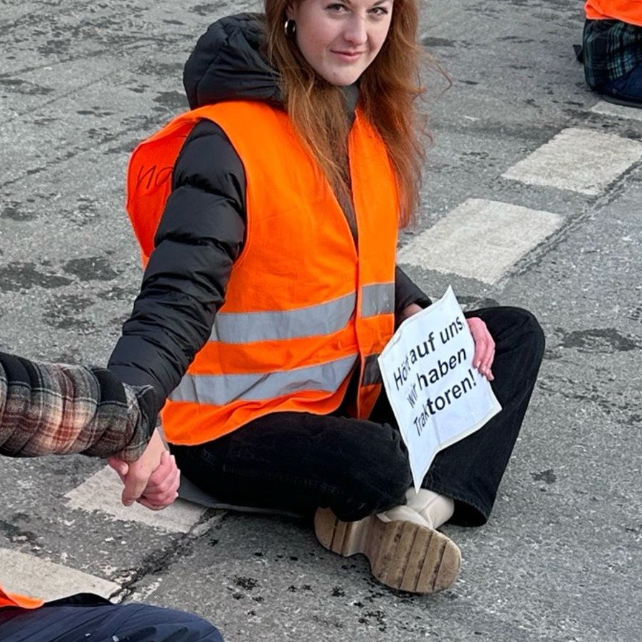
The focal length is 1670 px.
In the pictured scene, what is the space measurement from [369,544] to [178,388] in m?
0.47

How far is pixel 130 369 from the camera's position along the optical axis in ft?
8.62

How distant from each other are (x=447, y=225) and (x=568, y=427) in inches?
49.6

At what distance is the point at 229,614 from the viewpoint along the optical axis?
292 centimetres

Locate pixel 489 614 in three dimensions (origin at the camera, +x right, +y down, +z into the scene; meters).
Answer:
(0.31, 0.53, 3.03)

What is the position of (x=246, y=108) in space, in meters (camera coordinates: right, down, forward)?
(-0.14, -0.38, 3.05)

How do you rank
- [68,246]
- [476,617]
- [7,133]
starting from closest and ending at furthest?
[476,617]
[68,246]
[7,133]

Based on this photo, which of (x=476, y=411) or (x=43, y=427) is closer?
(x=43, y=427)

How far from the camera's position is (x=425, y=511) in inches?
123

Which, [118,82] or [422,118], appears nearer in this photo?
[422,118]

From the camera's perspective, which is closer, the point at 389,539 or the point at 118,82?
the point at 389,539

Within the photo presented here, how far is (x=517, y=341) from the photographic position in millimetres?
3410

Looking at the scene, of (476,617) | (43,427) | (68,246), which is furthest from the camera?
(68,246)

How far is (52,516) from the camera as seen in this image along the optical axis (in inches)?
125

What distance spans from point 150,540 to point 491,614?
2.13ft

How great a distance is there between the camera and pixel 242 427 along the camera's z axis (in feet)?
10.2

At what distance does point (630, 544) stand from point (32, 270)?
176cm

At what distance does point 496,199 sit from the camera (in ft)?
17.2

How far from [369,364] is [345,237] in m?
0.26

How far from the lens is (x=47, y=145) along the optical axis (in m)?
5.24

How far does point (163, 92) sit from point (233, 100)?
9.35 ft

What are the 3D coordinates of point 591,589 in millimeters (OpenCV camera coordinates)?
(504, 501, 3144)

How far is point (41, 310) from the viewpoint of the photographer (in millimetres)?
4070
